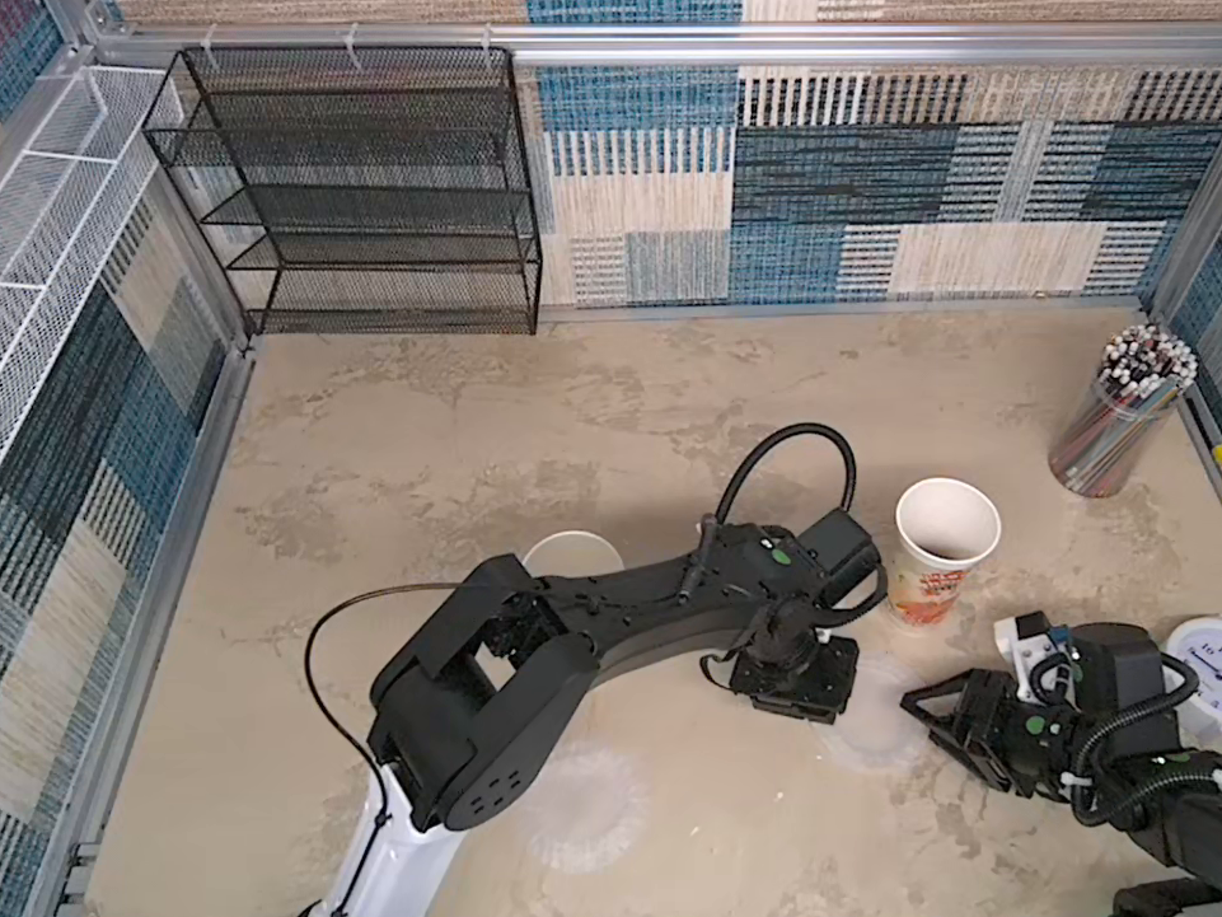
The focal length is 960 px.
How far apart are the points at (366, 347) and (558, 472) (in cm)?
31.2
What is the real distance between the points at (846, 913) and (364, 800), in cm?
42.6
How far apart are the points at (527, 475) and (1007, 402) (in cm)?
56.7
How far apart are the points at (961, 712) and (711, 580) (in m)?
0.302
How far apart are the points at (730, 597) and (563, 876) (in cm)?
35.7
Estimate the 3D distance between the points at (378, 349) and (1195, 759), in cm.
95.6
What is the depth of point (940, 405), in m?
1.141
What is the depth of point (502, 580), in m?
0.547
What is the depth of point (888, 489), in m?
0.864
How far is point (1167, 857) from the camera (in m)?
0.638
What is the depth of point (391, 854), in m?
0.564
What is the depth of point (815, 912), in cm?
79.9
